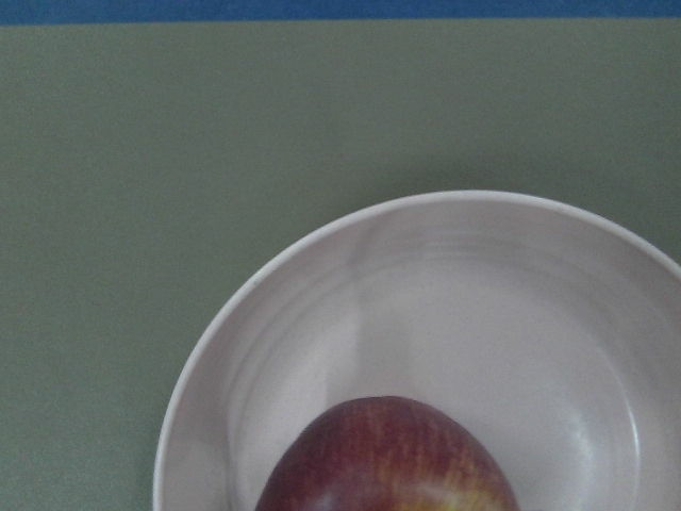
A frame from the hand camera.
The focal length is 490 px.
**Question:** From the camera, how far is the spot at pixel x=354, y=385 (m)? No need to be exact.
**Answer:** 0.18 meters

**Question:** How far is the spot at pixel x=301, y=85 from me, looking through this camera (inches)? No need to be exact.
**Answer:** 7 inches

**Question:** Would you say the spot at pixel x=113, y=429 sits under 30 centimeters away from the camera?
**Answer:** yes

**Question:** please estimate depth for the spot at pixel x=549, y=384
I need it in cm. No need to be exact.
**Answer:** 17 centimeters

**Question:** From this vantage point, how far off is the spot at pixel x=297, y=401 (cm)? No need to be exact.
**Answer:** 18 centimeters

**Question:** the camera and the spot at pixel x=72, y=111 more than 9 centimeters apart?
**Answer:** yes

